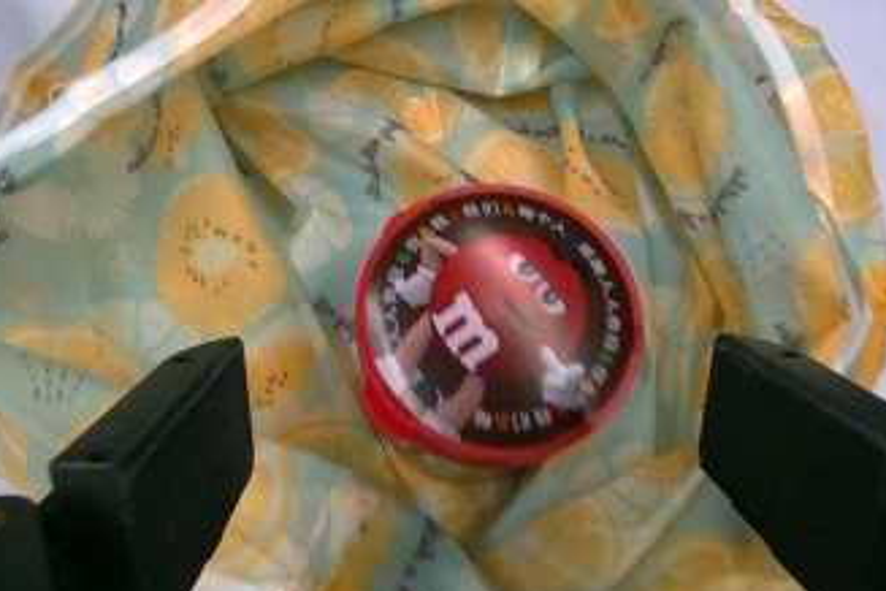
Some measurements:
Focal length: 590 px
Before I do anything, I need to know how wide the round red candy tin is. 63 mm
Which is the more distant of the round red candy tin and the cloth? the cloth
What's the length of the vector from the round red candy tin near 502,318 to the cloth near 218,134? 102 mm
